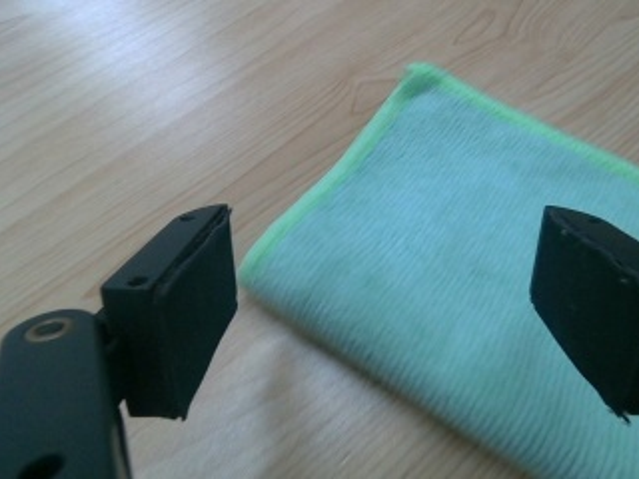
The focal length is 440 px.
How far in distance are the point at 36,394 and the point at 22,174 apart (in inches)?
6.26

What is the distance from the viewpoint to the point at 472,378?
0.13 meters

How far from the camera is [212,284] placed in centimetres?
9.3

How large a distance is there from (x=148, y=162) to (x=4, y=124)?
7.2cm

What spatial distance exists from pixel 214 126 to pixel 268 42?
58 millimetres

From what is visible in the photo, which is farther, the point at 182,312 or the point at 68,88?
the point at 68,88

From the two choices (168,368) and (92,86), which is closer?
(168,368)

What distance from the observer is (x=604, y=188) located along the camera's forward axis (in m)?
0.16

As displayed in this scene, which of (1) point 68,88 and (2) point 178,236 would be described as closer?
(2) point 178,236

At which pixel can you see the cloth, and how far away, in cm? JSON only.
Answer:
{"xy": [492, 270], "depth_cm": 14.8}

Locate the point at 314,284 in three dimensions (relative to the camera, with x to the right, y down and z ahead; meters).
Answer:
(-0.001, 0.015, 0.147)

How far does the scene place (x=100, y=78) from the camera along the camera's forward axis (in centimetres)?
21.2

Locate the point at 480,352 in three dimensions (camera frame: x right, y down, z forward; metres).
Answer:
(0.051, 0.036, 0.134)

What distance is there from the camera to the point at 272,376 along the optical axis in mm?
138

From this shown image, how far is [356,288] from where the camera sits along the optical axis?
148mm

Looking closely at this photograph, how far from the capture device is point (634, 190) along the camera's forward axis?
16.0 cm

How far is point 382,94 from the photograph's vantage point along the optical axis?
0.19 meters

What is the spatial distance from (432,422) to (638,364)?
7.1cm
